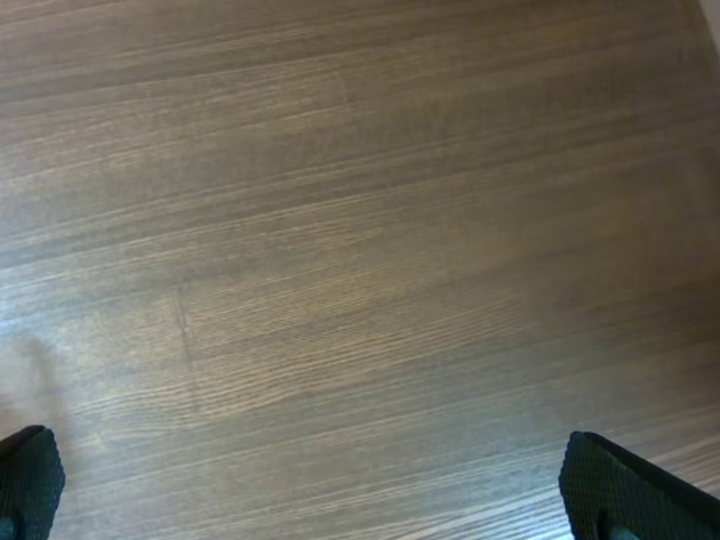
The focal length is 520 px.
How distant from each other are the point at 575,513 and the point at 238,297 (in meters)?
0.321

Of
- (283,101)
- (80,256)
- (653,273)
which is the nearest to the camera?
(80,256)

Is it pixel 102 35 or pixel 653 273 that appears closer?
pixel 102 35

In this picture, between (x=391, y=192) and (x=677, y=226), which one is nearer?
(x=391, y=192)

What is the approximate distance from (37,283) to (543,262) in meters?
0.390

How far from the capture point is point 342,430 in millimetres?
388

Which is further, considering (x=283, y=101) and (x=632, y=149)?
(x=632, y=149)

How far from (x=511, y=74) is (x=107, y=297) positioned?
0.369 meters

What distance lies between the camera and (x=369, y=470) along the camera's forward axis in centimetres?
38.8

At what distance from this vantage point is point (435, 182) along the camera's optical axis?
418 millimetres

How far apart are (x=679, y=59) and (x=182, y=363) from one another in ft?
1.573

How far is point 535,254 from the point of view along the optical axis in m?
0.423

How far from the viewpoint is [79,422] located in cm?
36.2

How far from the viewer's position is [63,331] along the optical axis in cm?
36.7

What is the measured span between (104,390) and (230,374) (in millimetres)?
93

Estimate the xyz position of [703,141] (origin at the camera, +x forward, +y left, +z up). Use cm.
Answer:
(45.4, -28.4, 10.7)

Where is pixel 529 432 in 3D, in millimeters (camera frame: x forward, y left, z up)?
(407, -128, -123)

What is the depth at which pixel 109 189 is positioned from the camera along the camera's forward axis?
38.2 centimetres

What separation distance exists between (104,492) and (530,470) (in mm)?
316

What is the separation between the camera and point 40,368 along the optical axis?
0.362 metres

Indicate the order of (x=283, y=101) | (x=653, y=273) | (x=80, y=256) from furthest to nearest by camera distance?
(x=653, y=273) > (x=283, y=101) > (x=80, y=256)

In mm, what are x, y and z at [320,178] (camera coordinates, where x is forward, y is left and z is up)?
(406, 32, 72)

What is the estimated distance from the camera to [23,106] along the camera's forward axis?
0.379 m
